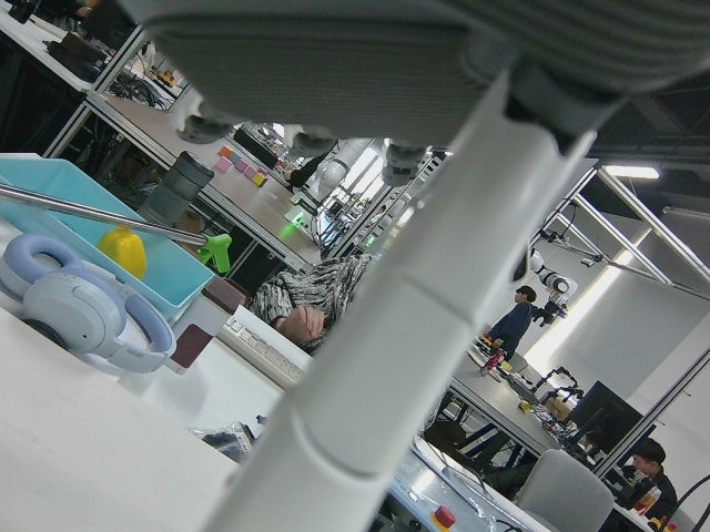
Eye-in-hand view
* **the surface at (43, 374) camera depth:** 46 centimetres.
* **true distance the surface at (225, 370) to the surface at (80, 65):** 191 centimetres.
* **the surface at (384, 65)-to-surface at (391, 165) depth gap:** 8 centimetres.
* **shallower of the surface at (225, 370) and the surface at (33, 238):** The surface at (33, 238).
